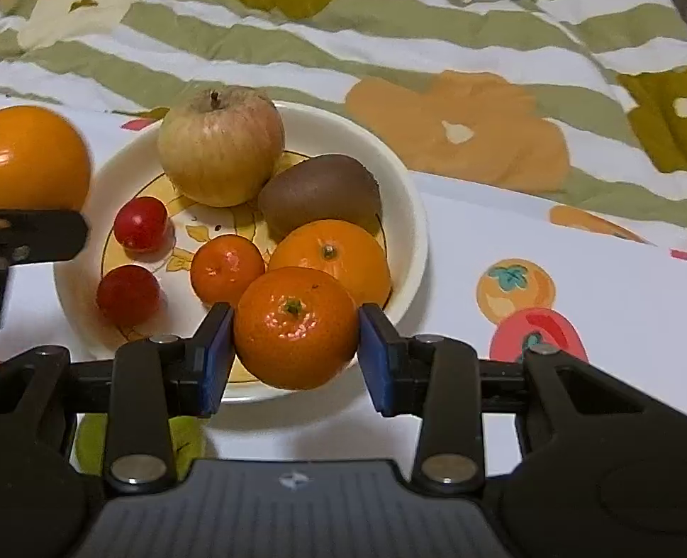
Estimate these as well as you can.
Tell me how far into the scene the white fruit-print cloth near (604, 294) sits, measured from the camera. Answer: ~0.289 m
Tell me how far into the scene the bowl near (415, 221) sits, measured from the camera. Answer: ~0.271 m
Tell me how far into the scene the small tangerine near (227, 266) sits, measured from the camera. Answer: ~0.250 m
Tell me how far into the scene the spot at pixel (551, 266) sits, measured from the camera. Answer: ~0.299 m
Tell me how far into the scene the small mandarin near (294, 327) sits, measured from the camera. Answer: ~0.129 m
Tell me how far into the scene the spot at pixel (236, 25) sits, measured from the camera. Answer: ~0.738 m
